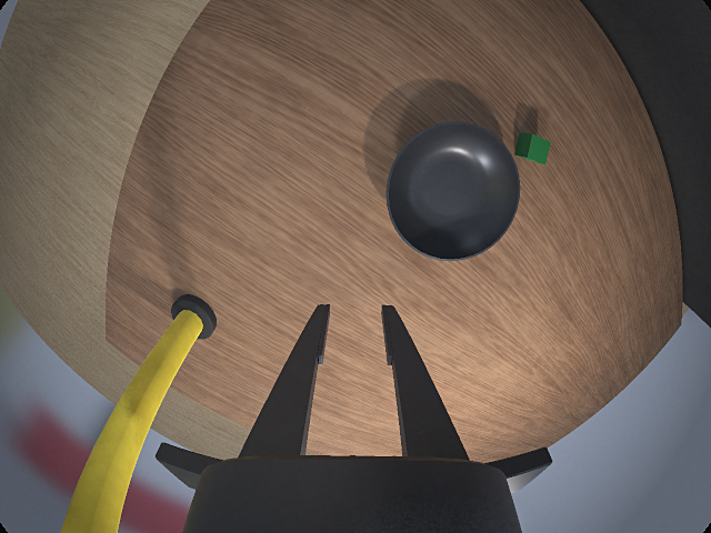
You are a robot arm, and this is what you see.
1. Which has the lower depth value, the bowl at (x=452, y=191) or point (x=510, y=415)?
The bowl at (x=452, y=191).
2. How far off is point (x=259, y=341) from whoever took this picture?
45.7 cm.
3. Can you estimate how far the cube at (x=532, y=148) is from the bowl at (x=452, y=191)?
12.4 cm.
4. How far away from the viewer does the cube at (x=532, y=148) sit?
26.9 cm.
